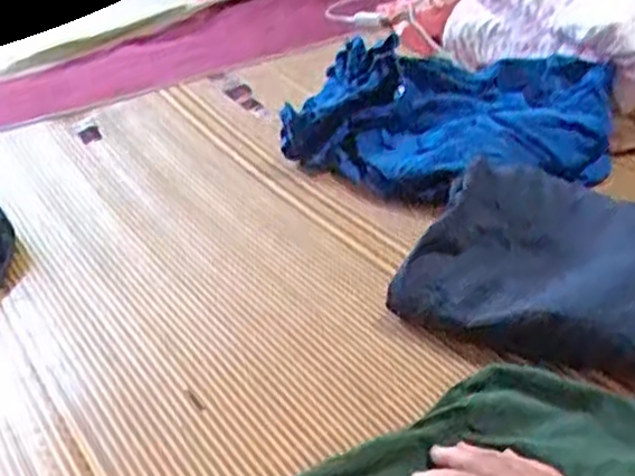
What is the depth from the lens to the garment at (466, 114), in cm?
103.3
